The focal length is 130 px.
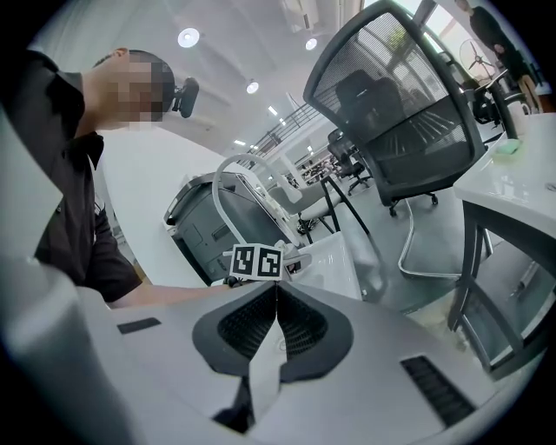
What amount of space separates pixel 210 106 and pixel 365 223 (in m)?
6.487

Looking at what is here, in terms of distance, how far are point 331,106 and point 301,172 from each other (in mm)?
5513

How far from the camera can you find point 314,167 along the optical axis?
539.3cm

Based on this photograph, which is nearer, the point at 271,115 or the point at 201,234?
the point at 201,234

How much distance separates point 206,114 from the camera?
4175mm

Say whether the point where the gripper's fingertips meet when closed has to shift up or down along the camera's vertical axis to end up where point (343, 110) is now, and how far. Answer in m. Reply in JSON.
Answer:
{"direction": "up", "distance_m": 0.454}

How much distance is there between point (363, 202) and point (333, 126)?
16.477ft

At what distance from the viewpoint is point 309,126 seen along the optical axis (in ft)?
14.827

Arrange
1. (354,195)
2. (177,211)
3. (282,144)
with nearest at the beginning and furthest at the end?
(177,211), (354,195), (282,144)

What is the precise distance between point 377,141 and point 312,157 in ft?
19.202

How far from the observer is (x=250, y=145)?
6.276m

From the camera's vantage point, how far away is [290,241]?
973mm

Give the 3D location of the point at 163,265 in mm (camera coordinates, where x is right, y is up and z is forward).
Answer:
(-671, -265, 604)

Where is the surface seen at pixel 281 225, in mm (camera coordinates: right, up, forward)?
(21, -39, 984)

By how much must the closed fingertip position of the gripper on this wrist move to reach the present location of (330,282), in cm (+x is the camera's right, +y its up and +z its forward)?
(11.0, -7.1, 12.9)

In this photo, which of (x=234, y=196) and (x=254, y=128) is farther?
(x=254, y=128)

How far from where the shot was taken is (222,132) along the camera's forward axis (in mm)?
5211

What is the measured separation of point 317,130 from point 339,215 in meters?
4.667

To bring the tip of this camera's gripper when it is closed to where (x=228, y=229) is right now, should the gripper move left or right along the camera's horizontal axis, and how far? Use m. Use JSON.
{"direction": "left", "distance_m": 0.247}

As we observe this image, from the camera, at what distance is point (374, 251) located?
2.626 ft

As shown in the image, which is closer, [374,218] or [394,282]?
[394,282]

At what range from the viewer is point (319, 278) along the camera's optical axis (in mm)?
271

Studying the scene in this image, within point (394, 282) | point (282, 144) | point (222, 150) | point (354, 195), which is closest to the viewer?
point (394, 282)

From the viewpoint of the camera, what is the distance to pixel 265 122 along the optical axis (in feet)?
17.710

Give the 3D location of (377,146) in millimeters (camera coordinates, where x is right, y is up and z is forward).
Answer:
(392, 292, 406)

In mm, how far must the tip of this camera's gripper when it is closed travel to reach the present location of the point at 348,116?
583

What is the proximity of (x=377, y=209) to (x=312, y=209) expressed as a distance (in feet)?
2.711
